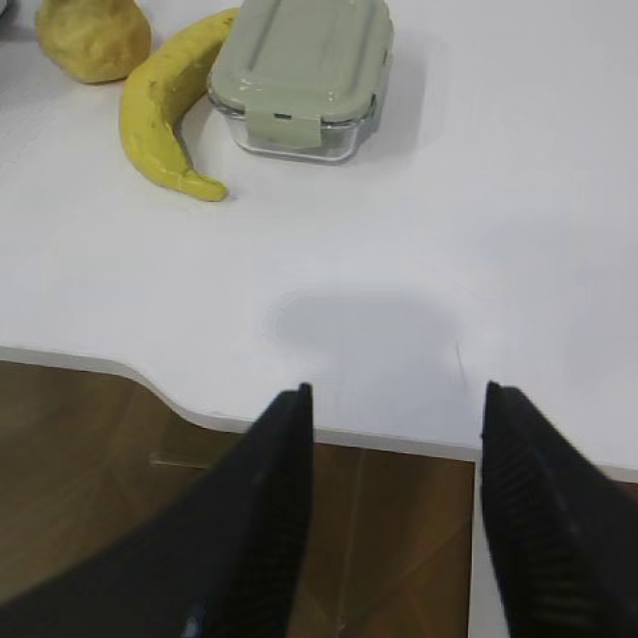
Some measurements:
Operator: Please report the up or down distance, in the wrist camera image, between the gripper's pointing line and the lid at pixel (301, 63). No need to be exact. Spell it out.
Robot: up four centimetres
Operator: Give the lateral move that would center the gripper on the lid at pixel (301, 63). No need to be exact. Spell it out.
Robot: left five centimetres
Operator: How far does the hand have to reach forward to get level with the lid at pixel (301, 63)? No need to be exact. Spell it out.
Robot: thirty-one centimetres
